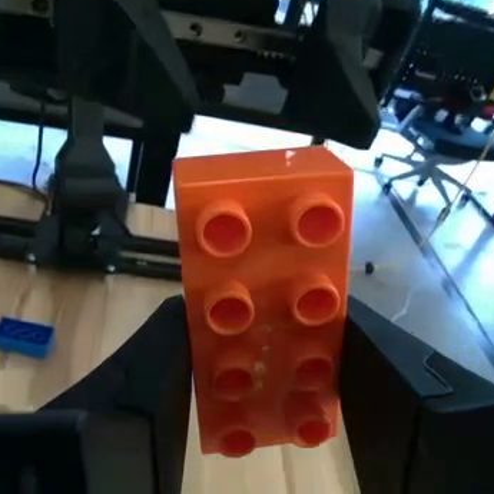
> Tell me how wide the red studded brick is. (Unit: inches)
1.2 inches
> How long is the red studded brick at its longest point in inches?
2.6 inches
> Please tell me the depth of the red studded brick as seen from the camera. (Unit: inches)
3.6 inches
